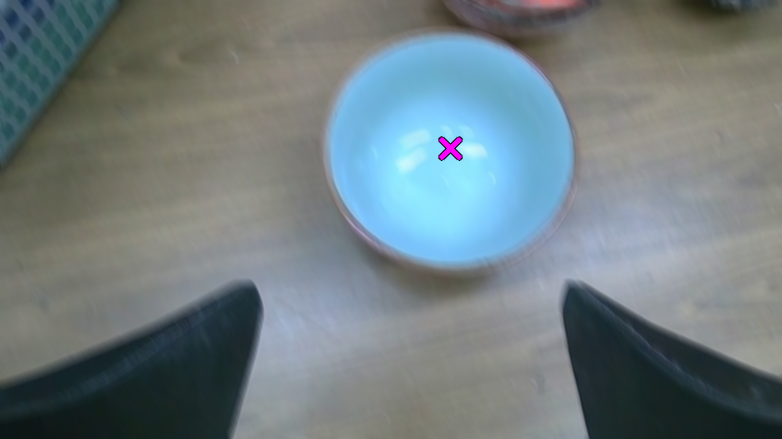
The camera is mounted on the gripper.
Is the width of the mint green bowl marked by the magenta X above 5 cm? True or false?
true
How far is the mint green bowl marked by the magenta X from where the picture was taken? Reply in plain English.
The depth of the mint green bowl marked by the magenta X is 29.0 cm.
